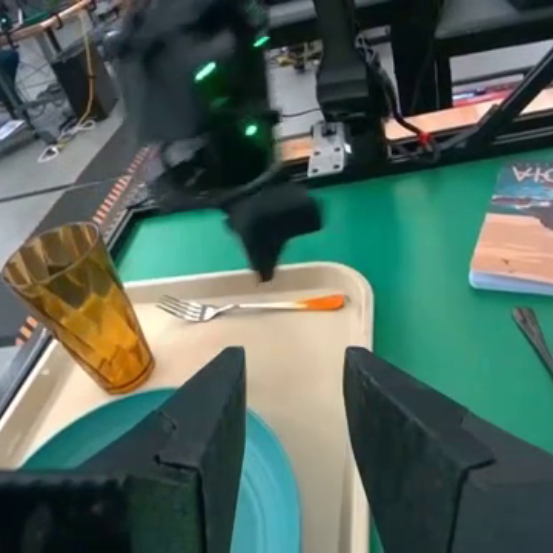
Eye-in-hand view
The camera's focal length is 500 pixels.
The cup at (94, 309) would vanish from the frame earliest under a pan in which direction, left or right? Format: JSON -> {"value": "right"}
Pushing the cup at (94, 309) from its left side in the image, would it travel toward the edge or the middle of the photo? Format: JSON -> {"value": "the middle"}
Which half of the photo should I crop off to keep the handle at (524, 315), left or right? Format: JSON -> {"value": "left"}
